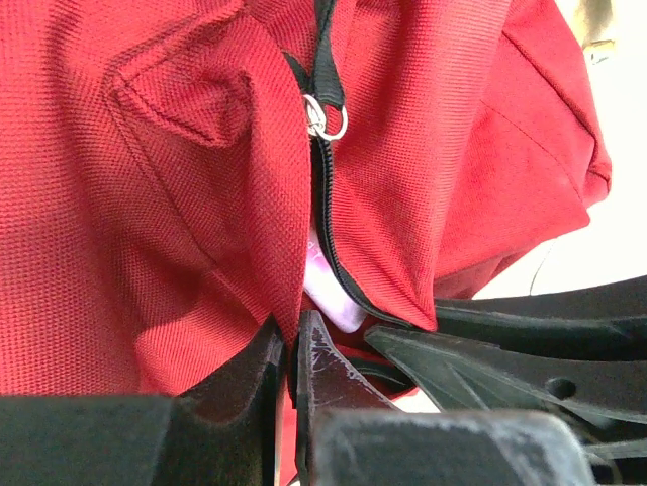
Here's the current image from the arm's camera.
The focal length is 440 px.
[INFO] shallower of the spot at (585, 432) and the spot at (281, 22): the spot at (281, 22)
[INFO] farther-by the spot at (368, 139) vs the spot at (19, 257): 1.8 inches
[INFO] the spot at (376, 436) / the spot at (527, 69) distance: 10.3 inches
